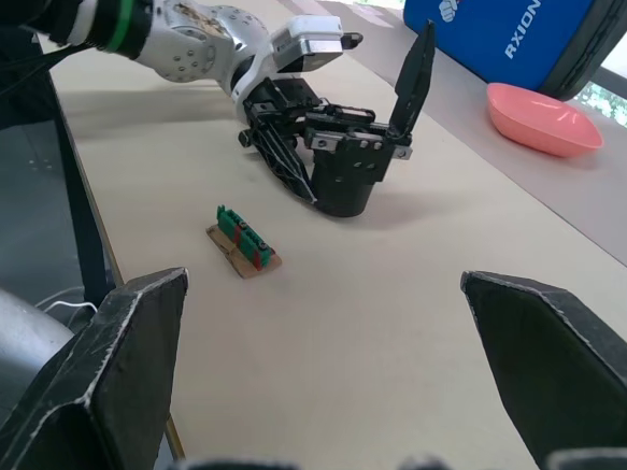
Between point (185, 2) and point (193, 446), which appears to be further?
point (185, 2)

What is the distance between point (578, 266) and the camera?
358mm

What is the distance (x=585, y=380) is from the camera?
6.6 centimetres

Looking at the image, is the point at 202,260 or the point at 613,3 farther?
the point at 613,3

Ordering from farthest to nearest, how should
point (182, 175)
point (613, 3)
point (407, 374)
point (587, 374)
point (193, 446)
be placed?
point (613, 3)
point (182, 175)
point (407, 374)
point (193, 446)
point (587, 374)

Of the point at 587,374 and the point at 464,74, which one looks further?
the point at 464,74

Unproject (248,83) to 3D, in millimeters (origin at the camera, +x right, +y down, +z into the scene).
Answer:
(-51, -121, 335)

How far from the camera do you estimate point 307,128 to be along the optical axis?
29.1cm

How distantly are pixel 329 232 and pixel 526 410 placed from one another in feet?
0.765

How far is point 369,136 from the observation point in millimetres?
289

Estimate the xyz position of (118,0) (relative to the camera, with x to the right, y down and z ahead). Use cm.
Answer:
(-14.2, -17.1, 30.1)

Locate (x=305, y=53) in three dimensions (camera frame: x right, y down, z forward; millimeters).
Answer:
(-5, -128, 297)

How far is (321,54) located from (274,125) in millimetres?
62

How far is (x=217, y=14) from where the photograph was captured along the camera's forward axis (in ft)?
1.165

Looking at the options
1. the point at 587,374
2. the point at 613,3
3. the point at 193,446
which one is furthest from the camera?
the point at 613,3

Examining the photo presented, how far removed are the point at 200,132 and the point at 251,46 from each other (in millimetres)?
85

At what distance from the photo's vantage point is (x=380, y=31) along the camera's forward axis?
751 mm

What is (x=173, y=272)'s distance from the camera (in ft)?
0.330

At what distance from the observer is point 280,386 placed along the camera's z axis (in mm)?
212

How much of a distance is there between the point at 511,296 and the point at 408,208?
0.918ft

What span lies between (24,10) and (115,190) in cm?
12.7

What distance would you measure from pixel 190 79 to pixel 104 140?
94 mm

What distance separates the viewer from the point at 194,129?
36.8 centimetres
